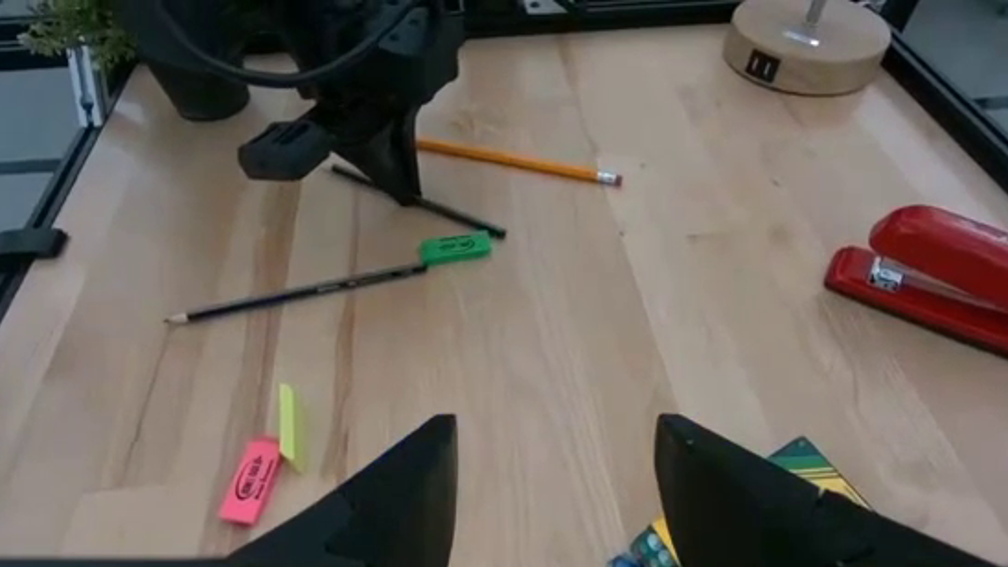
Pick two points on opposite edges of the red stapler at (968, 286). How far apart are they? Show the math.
True size ~ 6.6 cm
Edge pixels: (951, 336), (990, 227)
Apparent size = sqrt((990 - 951)**2 + (336 - 227)**2) = 116 px
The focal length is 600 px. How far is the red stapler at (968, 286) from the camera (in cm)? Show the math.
Depth = focal length * true size / apparent size = 600 * 6.6 / 116 = 34.1 cm
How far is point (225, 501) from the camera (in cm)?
30.9
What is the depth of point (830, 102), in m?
0.529
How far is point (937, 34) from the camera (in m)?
2.257
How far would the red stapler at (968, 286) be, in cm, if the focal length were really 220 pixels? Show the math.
Depth = focal length * true size / apparent size = 220 * 6.6 / 116 = 12.5 cm
